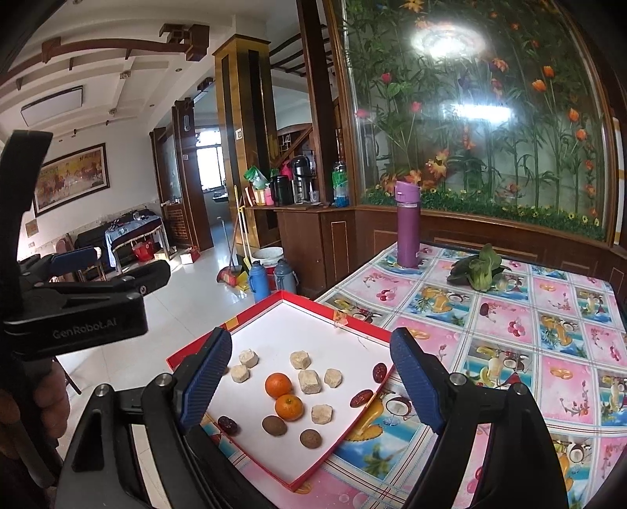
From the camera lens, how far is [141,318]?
90 mm

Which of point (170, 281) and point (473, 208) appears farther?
point (170, 281)

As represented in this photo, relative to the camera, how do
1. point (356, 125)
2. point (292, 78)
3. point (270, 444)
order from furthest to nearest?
point (292, 78) → point (356, 125) → point (270, 444)

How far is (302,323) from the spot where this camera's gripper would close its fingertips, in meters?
0.296

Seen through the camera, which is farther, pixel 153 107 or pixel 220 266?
pixel 153 107

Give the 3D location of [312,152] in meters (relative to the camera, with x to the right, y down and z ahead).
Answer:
(0.016, -0.954, 1.901)

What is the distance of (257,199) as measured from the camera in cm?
200.3

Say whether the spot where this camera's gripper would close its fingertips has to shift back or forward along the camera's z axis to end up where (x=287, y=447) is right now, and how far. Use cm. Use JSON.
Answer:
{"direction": "forward", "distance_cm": 7.9}

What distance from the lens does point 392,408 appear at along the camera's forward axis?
247mm

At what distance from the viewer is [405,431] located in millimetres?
212

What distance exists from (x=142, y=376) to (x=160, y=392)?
5.531 ft

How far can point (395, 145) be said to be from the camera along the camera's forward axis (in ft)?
4.295

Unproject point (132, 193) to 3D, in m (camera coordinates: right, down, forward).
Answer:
(-3.534, -1.407, 3.672)

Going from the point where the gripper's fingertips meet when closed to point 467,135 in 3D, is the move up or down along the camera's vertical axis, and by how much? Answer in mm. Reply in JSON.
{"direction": "up", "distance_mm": 760}

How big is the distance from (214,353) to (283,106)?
5881 millimetres

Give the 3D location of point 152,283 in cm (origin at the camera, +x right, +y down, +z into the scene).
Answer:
(-9.8, 1.2, 12.6)

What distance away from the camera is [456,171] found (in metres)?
1.133

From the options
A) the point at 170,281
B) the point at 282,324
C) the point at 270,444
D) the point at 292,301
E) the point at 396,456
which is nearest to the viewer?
the point at 396,456

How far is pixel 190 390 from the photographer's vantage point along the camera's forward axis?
71 millimetres

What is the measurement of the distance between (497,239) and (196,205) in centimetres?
373.7

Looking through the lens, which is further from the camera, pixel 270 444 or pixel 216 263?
pixel 216 263

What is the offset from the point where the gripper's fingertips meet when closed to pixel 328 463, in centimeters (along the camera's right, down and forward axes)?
(1.8, 17.3, 6.1)

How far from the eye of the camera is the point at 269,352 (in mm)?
351

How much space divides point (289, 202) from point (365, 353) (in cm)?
165.1

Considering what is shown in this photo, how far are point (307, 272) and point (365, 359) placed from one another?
1552mm

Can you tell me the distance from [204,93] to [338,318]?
349.9 centimetres

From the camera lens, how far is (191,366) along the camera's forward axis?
3.28 inches
